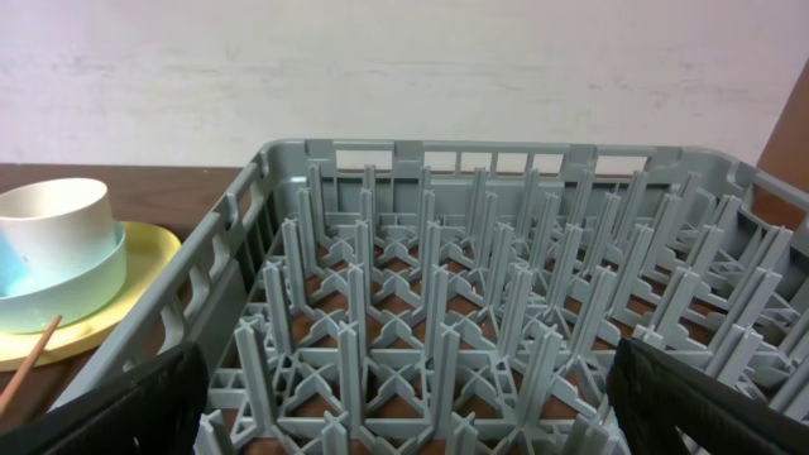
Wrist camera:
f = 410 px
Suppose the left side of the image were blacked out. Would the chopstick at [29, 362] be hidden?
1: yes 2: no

1

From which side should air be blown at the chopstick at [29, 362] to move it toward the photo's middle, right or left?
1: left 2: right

1

